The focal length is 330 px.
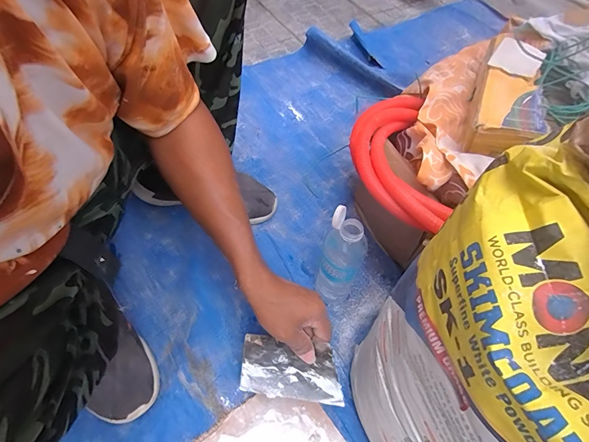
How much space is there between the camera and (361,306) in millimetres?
606

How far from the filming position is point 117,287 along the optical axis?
0.599 meters

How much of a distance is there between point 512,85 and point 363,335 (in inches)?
17.90

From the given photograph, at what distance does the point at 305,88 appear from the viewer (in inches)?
37.43

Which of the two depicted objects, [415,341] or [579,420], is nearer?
[579,420]

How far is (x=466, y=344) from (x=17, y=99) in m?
0.316

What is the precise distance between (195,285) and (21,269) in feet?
1.179

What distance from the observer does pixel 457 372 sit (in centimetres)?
24.3

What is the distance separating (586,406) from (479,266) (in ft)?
0.283

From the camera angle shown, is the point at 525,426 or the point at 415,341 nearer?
the point at 525,426

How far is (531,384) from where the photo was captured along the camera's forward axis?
18.4cm

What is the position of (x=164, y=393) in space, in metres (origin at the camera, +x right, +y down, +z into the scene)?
(-0.194, 0.258, 0.497)

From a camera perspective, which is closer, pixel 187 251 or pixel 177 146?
pixel 177 146

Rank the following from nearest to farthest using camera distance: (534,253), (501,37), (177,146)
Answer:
1. (534,253)
2. (177,146)
3. (501,37)

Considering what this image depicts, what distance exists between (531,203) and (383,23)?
1214mm

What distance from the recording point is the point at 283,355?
0.445 metres

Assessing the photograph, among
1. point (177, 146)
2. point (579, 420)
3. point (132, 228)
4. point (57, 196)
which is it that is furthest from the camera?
point (132, 228)

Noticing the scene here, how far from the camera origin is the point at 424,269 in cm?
29.6

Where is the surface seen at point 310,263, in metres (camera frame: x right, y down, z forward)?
(0.030, 0.081, 0.625)

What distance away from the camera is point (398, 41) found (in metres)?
1.120

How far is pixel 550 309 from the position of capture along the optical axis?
0.196m

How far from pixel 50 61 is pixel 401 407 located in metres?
0.403

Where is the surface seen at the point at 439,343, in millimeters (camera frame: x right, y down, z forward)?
(115, 97, 265)
